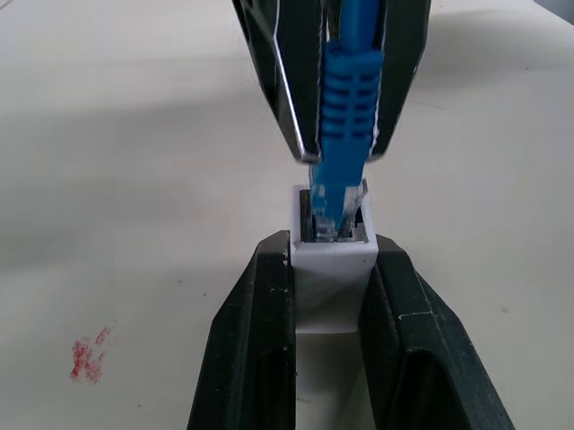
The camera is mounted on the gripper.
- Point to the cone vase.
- Not found
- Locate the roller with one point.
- No roller visible
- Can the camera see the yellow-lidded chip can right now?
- Nope
